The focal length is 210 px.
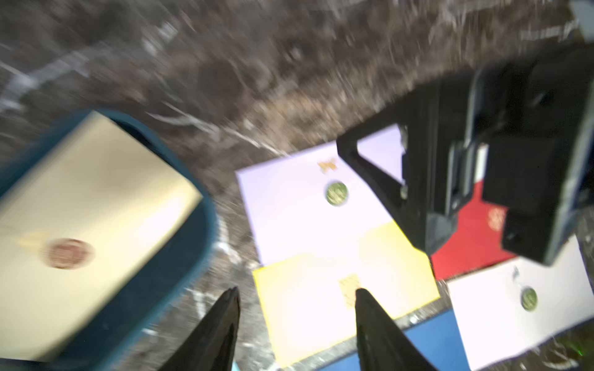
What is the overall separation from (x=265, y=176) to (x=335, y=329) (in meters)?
0.195

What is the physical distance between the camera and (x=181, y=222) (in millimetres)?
236

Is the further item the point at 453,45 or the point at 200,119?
the point at 453,45

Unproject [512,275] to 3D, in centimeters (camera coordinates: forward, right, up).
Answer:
(28.7, 30.5, -12.4)

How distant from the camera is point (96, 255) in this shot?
206 mm

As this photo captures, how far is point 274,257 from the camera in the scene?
0.823 feet

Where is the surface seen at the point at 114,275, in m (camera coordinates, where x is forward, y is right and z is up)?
(0.219, -0.187, -0.094)

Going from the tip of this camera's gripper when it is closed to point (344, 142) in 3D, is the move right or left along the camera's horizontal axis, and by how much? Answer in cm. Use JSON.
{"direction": "right", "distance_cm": 3.1}

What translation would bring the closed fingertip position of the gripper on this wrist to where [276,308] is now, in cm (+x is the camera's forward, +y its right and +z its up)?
(15.2, -1.9, -9.2)

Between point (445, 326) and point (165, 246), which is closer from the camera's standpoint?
point (165, 246)

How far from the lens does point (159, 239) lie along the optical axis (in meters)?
0.226

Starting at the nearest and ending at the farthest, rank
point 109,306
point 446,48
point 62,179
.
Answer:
point 62,179 < point 109,306 < point 446,48

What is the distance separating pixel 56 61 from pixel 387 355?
385 mm

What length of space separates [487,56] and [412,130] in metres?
0.362

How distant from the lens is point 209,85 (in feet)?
0.833

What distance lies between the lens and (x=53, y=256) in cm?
19.3

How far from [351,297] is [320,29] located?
32.6cm

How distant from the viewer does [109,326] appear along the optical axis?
0.222 meters

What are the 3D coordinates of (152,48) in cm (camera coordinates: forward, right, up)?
(24.8, -16.7, 14.7)

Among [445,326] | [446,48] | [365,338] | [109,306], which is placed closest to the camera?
[365,338]

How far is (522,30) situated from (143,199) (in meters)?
0.560

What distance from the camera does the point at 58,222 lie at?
7.38 inches

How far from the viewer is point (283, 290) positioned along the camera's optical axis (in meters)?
0.250

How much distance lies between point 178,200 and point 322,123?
0.620 feet

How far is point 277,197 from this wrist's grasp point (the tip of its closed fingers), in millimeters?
164

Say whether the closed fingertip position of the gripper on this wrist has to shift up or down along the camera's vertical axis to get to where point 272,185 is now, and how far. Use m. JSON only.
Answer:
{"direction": "up", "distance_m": 0.045}

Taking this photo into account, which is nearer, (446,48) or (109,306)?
(109,306)
